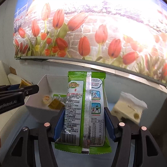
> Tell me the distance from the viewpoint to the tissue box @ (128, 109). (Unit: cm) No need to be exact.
about 27 cm
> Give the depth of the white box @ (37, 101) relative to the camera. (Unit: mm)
about 300 mm
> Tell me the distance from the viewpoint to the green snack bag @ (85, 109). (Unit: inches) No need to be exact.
about 4 in
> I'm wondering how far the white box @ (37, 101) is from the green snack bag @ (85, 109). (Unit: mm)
about 282 mm
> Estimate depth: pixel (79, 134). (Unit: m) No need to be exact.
about 0.09 m
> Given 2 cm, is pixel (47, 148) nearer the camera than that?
no
